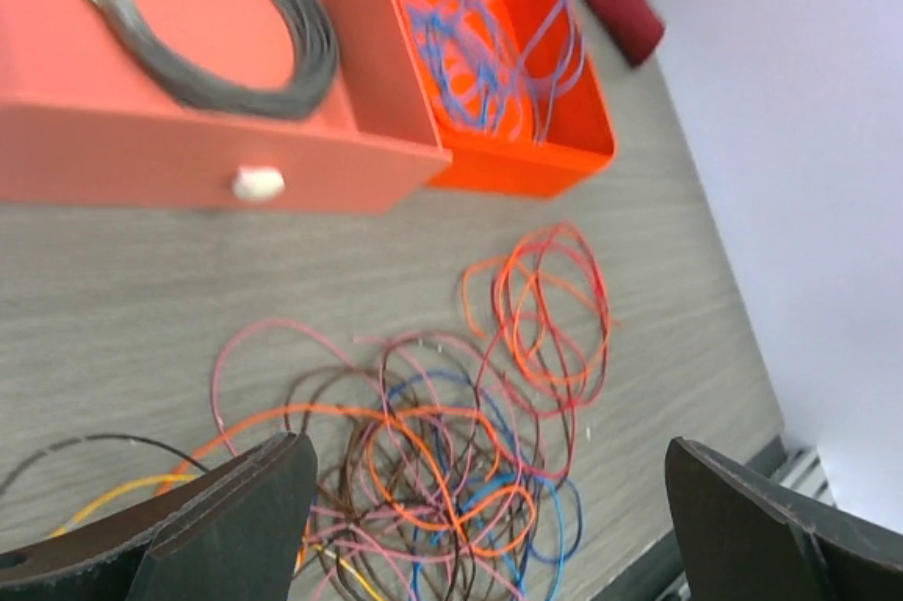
left or right the orange tray at (561, 171) ... right
TCP to the orange tray at (561, 171) along tool axis ... 29 centimetres
